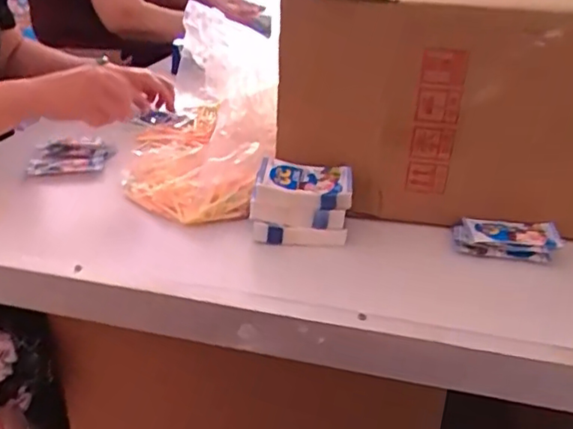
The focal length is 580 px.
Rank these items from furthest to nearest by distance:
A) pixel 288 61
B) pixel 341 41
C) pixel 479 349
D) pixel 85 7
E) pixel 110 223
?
pixel 85 7 > pixel 288 61 > pixel 110 223 > pixel 341 41 > pixel 479 349

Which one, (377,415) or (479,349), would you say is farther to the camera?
(377,415)

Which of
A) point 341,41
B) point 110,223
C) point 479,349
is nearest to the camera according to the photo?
point 479,349

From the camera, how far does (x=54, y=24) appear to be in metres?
1.43

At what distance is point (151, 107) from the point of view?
1018mm

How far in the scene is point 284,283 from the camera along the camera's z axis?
631mm

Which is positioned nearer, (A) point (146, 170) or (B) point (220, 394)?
(B) point (220, 394)

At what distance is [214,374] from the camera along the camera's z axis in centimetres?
62.2

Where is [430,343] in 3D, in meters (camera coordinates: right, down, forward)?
(0.128, 0.115, 0.518)

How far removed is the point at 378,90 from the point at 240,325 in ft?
1.04

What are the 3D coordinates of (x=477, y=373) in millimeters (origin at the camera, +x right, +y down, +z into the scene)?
(170, 142, 519)

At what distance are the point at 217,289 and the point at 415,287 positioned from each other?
218 millimetres

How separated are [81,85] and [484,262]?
52.9 cm

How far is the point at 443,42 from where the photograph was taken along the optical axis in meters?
0.57

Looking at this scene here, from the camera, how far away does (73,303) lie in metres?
0.59

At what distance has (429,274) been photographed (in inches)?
25.22

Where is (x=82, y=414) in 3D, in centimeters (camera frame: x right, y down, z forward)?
(-24.3, 23.9, 69.6)

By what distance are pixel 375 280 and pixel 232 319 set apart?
0.18 metres

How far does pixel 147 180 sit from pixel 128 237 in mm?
96

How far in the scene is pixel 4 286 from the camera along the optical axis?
60.4cm

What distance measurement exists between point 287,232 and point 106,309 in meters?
0.21

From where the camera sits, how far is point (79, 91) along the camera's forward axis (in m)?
0.73

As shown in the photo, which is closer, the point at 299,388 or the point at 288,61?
the point at 299,388
